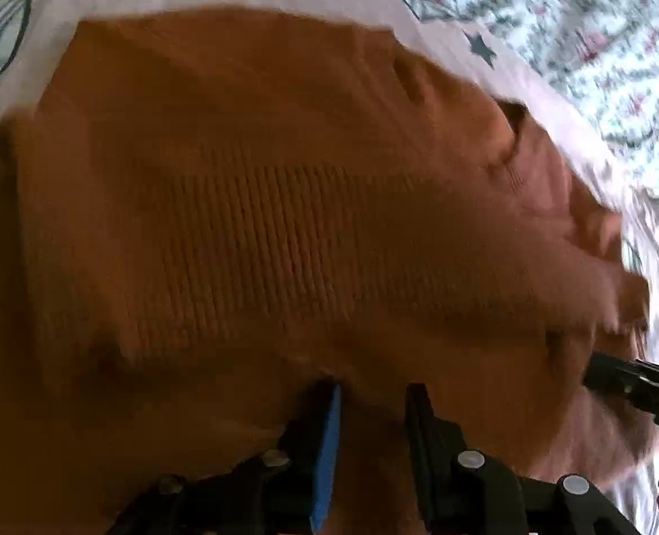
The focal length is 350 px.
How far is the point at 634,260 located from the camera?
304 millimetres

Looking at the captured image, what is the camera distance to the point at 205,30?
0.471ft

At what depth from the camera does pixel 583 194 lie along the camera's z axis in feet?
0.884

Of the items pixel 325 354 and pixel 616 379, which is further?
pixel 616 379

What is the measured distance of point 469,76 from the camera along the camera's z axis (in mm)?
240

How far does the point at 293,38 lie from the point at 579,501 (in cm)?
22.8

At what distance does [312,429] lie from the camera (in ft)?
0.297

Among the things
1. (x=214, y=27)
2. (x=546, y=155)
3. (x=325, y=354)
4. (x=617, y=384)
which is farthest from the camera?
(x=546, y=155)

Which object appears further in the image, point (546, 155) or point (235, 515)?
point (546, 155)

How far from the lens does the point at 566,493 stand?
5.4 centimetres

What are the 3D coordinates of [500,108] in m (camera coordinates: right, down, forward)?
(0.134, -0.134, 0.240)

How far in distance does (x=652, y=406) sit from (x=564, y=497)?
0.183 metres

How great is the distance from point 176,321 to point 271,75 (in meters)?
0.120

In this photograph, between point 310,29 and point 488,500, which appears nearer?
point 488,500

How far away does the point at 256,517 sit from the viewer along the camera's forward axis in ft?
0.194

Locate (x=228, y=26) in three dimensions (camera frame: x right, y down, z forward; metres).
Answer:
(-0.058, -0.130, 0.150)

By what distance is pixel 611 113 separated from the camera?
32.7 cm

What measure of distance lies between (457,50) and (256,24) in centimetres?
18.0

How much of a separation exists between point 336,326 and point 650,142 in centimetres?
57.8

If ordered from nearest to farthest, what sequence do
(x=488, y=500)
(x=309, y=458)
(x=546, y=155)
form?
1. (x=488, y=500)
2. (x=309, y=458)
3. (x=546, y=155)

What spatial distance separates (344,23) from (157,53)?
0.381 ft

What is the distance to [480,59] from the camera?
0.257 m

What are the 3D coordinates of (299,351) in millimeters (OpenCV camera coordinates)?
(-11, 30, 122)
